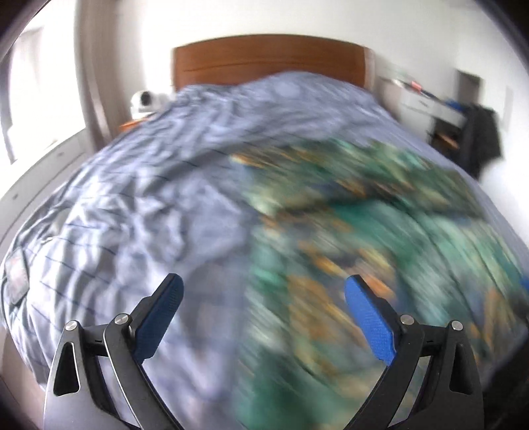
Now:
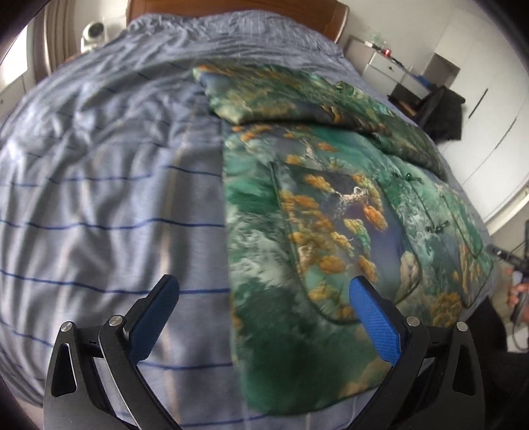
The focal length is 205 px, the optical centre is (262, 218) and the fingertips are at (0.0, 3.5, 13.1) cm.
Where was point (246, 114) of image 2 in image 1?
[274, 207]
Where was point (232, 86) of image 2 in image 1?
[264, 178]
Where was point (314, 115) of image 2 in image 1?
[335, 196]
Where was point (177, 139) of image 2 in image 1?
[218, 232]
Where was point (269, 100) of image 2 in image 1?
[295, 188]
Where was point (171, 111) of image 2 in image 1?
[215, 202]
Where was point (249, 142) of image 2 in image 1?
[274, 234]
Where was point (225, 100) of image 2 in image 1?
[257, 195]
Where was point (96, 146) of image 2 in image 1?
[156, 231]
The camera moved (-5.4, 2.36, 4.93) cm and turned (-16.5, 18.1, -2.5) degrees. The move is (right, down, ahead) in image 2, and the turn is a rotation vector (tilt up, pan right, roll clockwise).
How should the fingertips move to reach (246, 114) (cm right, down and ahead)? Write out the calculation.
Same point in image 1: (274, 207)
Lens distortion: small
Corrected for the turn = (274, 207) rotated by (16.5, -18.1, 2.5) degrees = (208, 142)
Parallax in x = 208 - 246 = -38 px
Pixels from centre = 208 - 262 = -54 px
Depth = (focal length * move right - pixels from centre * move ahead) / parallax = (205 * (-5.4) - (-54) * 4.93) / (-38) = (-1107 - (-266.22)) / (-38) = -840.78 / (-38) = 22.1 cm
Right of the camera ≈ -2.0 cm
Down from the camera ≈ -12.3 cm
From the fingertips = (right, down, depth) - fingertips = (-2.0, -12.3, 22.1) - (0.0, 3.5, 13.1) = (-2.0, -15.8, 9.0) cm
Between the fingers? no
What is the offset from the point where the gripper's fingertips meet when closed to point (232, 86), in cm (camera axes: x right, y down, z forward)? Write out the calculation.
Same point in image 1: (264, 178)
Lens distortion: too large to triangulate
Depth by eye ≈ 25.2 cm
Right of the camera ≈ -4.4 cm
Down from the camera ≈ -19.3 cm
From the fingertips = (right, down, depth) - fingertips = (-4.4, -19.3, 25.2) - (0.0, 3.5, 13.1) = (-4.4, -22.8, 12.1) cm
Between the fingers? no
